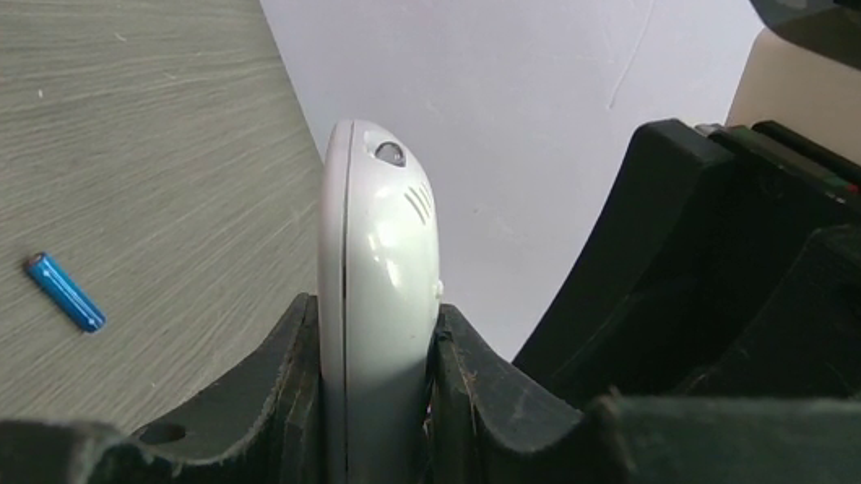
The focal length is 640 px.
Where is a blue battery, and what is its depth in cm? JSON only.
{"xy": [41, 267], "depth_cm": 27.1}
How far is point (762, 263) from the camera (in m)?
0.13
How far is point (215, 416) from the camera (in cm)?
8.2
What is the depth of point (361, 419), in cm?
10.4
